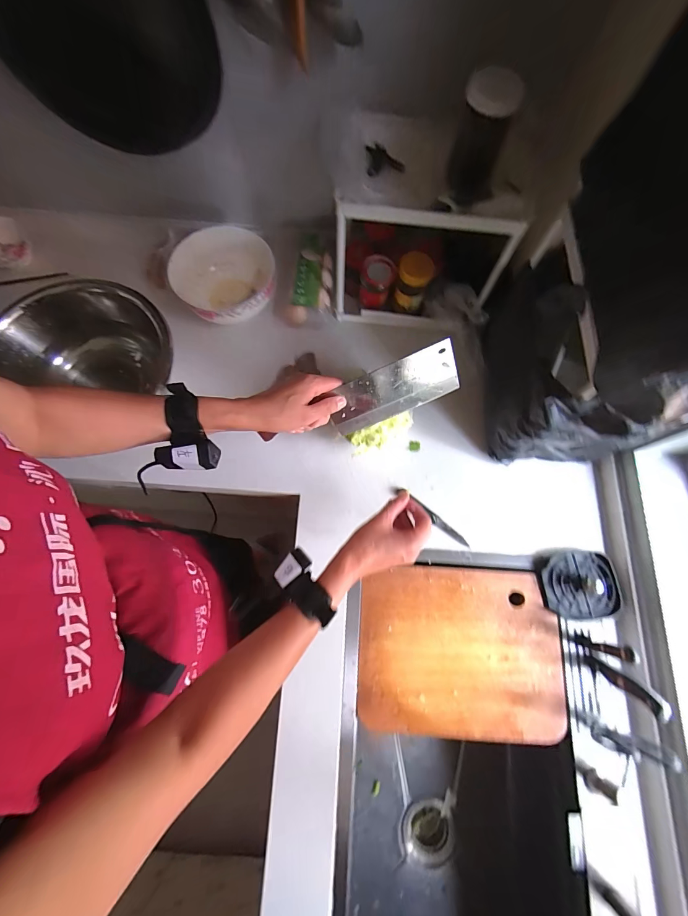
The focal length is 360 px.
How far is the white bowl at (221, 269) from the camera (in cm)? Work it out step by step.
Opposite edges: (166, 275), (275, 275)
Actual span ≈ 22.6 cm
Span in pixels = 275 - 166 = 109 px
Distance from the camera = focal length * actual span / span in pixels = 360 * 22.6 / 109 = 74.6 cm
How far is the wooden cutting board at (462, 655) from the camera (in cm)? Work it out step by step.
Opposite edges: (358, 654), (563, 655)
Actual span ≈ 35.3 cm
Span in pixels = sqrt((563 - 358)^2 + (655 - 654)^2) = 205 px
Distance from the camera = focal length * actual span / span in pixels = 360 * 35.3 / 205 = 62.0 cm
